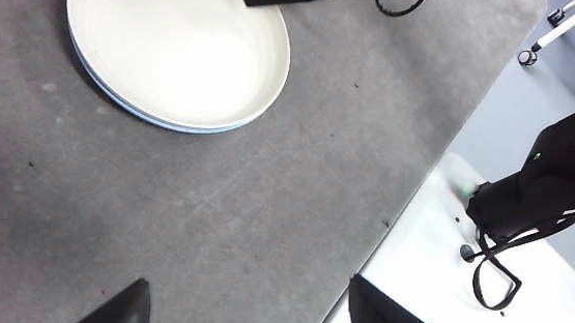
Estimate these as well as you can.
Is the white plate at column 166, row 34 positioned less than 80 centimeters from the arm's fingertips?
yes

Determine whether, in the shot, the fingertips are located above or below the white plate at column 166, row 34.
below

